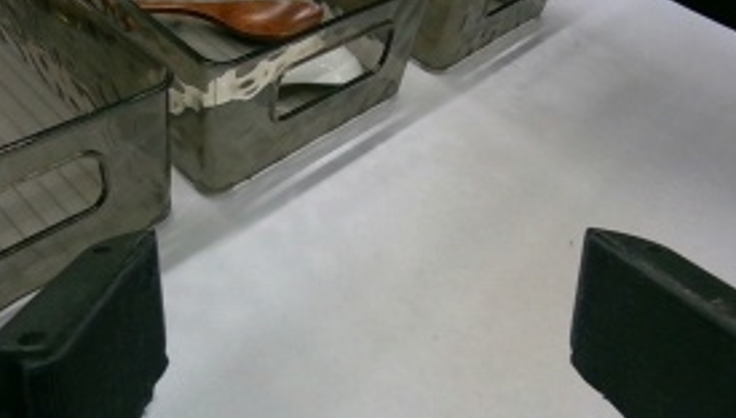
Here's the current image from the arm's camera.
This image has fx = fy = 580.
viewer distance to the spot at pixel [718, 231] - 13.5 inches
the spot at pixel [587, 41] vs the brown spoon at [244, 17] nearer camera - The brown spoon at [244, 17]
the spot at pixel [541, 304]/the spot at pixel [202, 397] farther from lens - The spot at pixel [541, 304]
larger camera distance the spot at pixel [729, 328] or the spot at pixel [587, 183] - The spot at pixel [587, 183]
